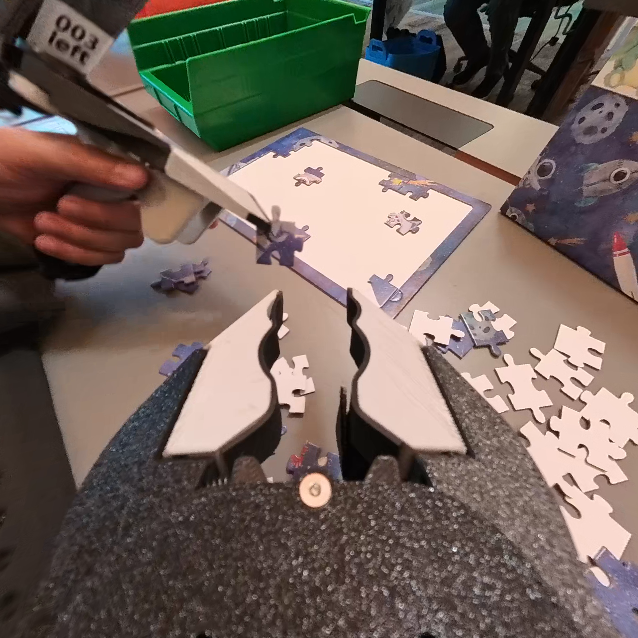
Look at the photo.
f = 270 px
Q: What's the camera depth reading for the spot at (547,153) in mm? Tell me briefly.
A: Looks like 248 mm.
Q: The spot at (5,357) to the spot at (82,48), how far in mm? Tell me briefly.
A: 223 mm or so.
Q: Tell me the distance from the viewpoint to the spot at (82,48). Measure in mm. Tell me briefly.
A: Its depth is about 170 mm.
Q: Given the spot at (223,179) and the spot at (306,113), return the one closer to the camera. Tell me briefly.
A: the spot at (223,179)
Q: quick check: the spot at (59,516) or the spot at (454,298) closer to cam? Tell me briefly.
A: It looks like the spot at (59,516) is nearer.
